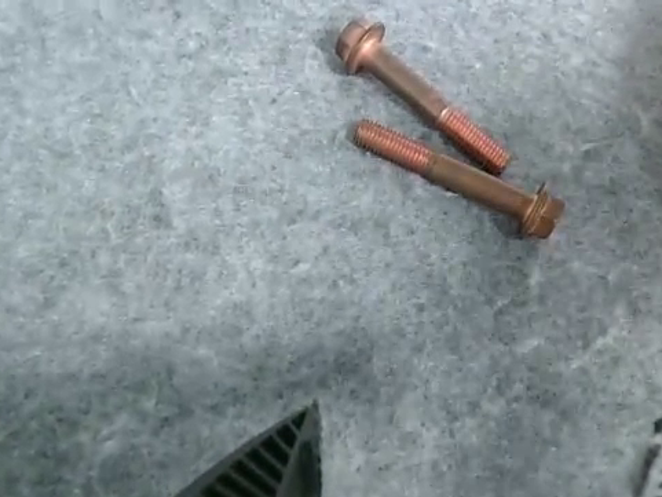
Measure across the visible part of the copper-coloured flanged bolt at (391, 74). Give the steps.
Physical span ≈ 6.6 cm
Opposite edges: (345, 27), (477, 162)
Apparent span = √((477 − 345)² + (162 − 27)²) = 189 px
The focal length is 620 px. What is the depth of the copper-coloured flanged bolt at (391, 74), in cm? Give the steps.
Depth = focal length × physical span / apparent span = 620 × 6.6 / 189 = 21.7 cm
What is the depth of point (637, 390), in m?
0.203
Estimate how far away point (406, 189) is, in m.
0.216
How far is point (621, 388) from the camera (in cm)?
20.2
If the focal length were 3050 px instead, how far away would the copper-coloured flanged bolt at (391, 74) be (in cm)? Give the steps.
Depth = focal length × physical span / apparent span = 3050 × 6.6 / 189 = 106.5 cm
